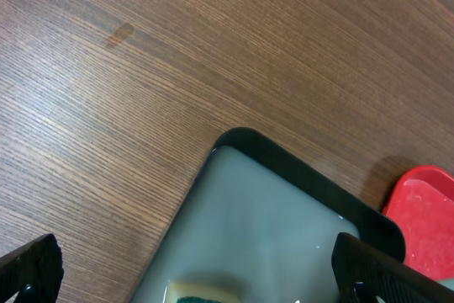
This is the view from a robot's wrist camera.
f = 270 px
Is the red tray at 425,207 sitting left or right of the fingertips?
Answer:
Right
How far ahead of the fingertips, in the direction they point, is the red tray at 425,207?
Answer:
About 159 millimetres
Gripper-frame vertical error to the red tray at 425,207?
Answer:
Down by 105 millimetres
